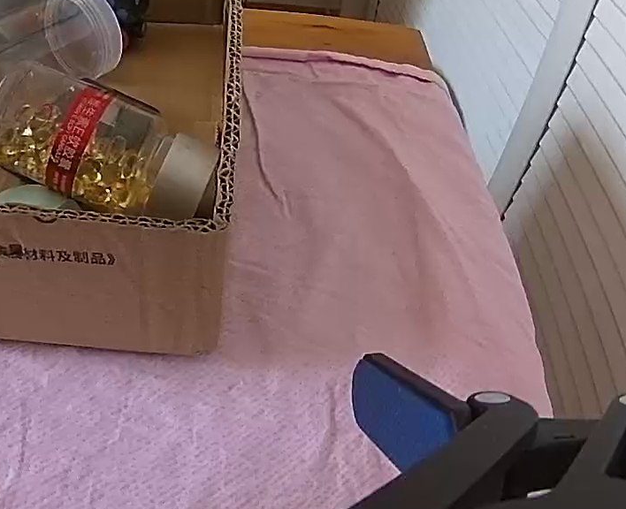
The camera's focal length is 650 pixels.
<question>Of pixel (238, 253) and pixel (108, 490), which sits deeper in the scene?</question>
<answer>pixel (238, 253)</answer>
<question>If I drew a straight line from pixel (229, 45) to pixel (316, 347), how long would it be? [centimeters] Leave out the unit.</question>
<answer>13.5</answer>
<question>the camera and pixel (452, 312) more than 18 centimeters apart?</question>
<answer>yes</answer>
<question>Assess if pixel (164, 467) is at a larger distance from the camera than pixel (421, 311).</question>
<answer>no</answer>
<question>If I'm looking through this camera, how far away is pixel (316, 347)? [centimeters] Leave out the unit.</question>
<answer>27.5</answer>
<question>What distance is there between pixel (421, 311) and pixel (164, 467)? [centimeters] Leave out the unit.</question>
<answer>13.1</answer>
